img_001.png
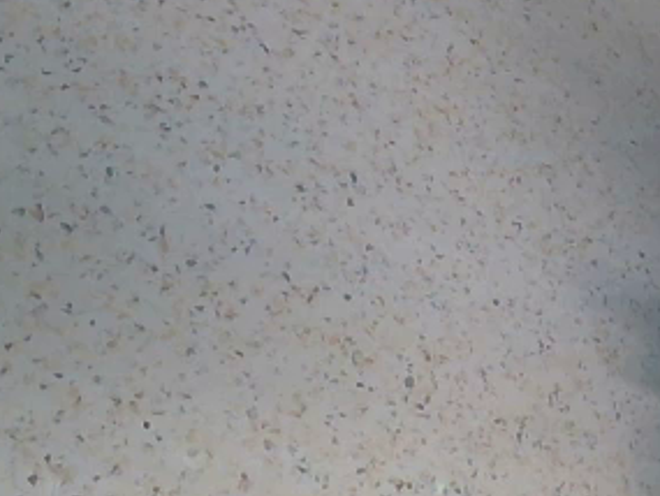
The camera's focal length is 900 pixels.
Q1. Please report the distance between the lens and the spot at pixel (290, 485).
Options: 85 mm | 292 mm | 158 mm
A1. 292 mm

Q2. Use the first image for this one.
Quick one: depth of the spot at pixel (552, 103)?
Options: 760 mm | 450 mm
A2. 450 mm

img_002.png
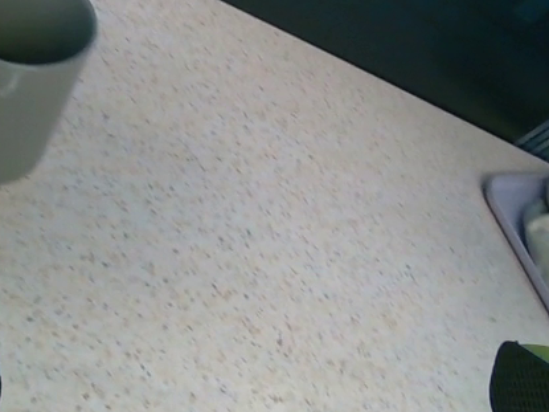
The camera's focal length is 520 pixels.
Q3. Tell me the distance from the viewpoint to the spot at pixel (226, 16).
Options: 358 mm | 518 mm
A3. 518 mm

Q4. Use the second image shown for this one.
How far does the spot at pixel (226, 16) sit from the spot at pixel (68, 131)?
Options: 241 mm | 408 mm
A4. 241 mm

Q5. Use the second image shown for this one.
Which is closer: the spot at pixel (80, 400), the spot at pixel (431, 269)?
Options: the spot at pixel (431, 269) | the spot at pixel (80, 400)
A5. the spot at pixel (80, 400)

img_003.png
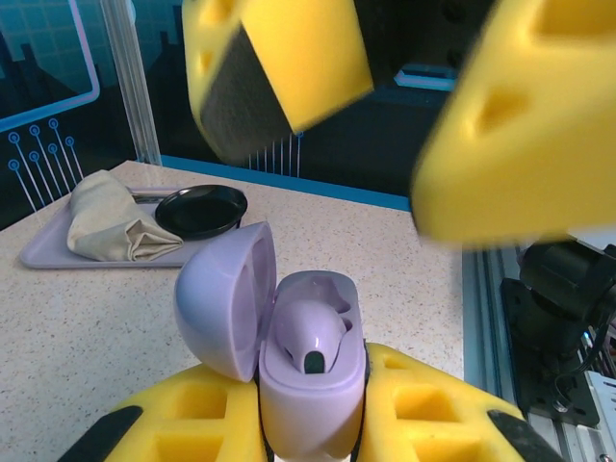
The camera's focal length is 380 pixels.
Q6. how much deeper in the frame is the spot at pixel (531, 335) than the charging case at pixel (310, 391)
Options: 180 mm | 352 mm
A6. 352 mm

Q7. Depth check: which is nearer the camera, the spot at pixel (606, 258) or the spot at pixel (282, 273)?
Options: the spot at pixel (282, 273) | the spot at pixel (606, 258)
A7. the spot at pixel (606, 258)

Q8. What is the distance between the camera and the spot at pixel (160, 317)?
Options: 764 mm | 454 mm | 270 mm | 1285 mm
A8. 454 mm

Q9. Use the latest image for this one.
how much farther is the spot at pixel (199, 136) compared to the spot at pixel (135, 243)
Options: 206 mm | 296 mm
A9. 296 mm

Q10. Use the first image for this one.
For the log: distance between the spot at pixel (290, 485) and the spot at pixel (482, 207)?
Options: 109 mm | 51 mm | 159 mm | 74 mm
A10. 159 mm

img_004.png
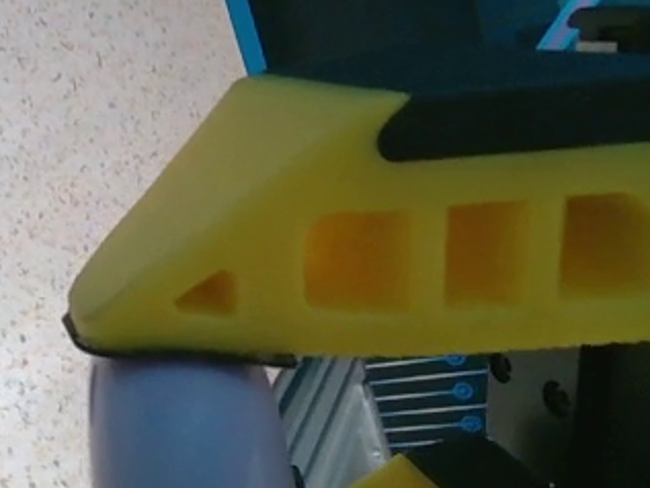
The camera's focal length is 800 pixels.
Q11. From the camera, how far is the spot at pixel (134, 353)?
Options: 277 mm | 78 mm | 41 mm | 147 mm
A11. 78 mm

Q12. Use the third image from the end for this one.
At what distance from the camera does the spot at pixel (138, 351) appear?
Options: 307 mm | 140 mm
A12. 307 mm

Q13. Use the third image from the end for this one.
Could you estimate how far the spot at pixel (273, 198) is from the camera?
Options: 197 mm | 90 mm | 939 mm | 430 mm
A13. 430 mm

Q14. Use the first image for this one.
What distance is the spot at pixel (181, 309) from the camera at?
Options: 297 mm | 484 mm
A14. 297 mm

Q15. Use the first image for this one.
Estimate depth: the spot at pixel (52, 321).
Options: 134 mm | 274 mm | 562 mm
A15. 274 mm

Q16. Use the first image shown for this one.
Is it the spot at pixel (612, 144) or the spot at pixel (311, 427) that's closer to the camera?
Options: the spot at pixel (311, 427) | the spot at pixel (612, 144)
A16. the spot at pixel (311, 427)

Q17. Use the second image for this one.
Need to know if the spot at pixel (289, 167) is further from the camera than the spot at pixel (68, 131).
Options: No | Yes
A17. Yes

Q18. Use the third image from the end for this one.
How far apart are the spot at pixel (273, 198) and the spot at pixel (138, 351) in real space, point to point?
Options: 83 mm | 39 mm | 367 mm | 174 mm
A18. 174 mm

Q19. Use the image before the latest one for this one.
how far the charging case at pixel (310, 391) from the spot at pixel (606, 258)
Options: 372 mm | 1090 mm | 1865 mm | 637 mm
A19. 372 mm

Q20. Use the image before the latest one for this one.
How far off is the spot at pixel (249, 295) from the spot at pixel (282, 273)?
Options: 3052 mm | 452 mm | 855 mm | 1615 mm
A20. 452 mm

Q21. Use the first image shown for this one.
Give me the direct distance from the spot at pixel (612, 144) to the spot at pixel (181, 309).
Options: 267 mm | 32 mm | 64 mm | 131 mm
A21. 267 mm

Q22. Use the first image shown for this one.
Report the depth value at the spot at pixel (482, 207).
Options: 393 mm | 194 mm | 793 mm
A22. 393 mm

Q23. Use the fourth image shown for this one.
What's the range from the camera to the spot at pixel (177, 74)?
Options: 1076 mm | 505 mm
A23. 505 mm

